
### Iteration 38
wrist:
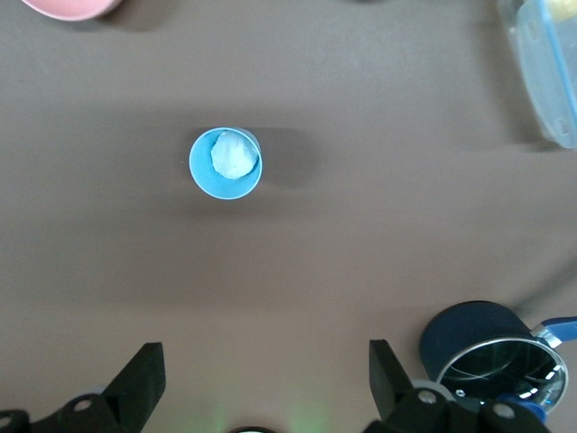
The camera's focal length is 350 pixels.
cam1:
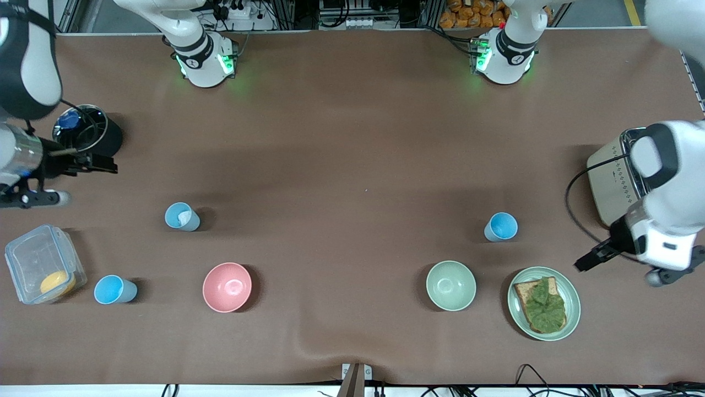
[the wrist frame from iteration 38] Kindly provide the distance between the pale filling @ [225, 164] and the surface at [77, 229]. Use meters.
Roughly 0.242 meters in a straight line.

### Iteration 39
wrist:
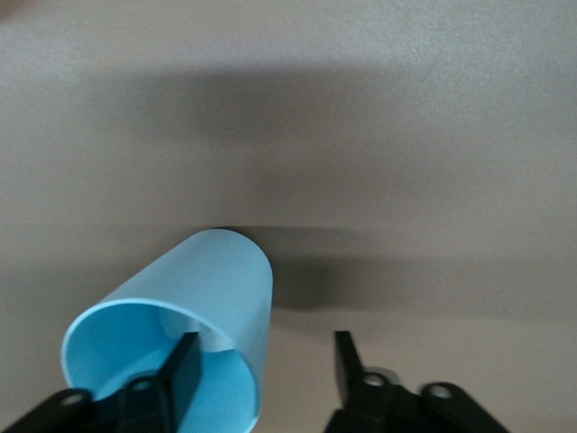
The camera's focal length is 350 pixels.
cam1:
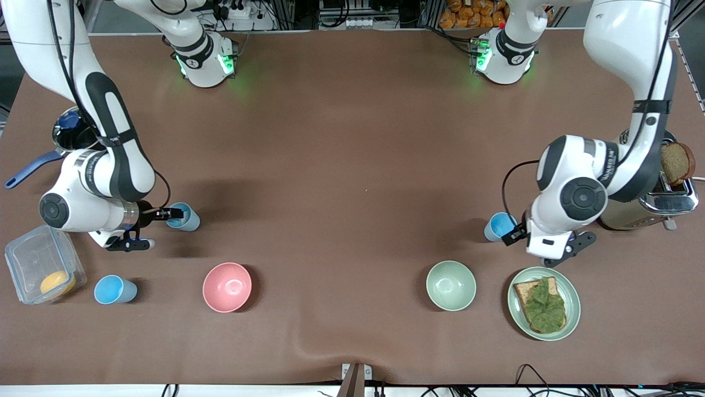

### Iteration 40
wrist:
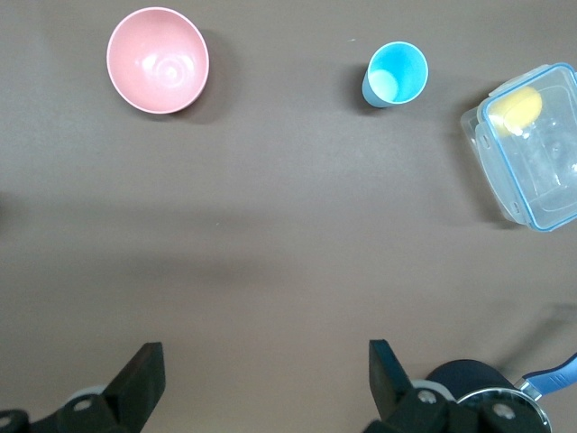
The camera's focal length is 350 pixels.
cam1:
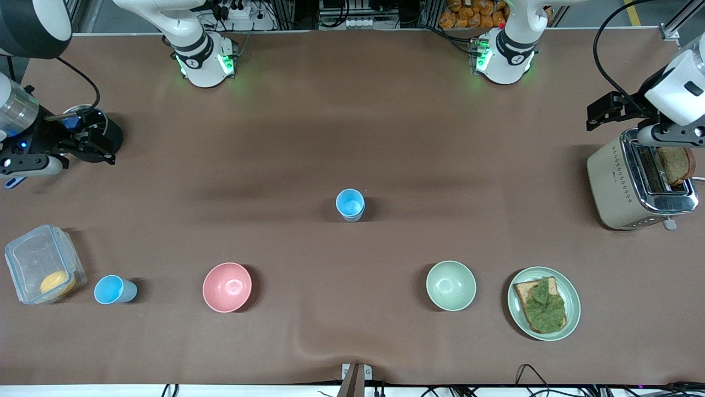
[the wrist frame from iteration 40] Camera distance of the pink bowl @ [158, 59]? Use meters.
Close to 0.496 meters.
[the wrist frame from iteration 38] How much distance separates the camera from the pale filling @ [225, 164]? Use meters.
Depth: 0.427 meters.
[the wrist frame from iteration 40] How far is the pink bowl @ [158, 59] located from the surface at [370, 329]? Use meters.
Roughly 0.523 meters in a straight line.
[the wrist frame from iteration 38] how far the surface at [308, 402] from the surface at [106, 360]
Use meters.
Around 0.348 meters.
